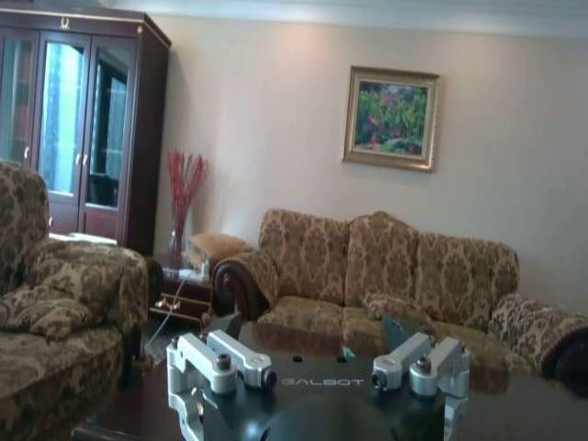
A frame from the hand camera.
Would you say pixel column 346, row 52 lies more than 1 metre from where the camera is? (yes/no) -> yes
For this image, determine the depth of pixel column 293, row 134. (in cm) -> around 277.4 centimetres
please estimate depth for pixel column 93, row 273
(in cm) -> around 136.1 centimetres
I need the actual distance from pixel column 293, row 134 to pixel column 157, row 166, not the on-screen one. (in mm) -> around 1342 millimetres
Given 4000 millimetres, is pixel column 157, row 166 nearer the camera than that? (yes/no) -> yes
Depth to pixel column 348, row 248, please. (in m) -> around 2.419 metres
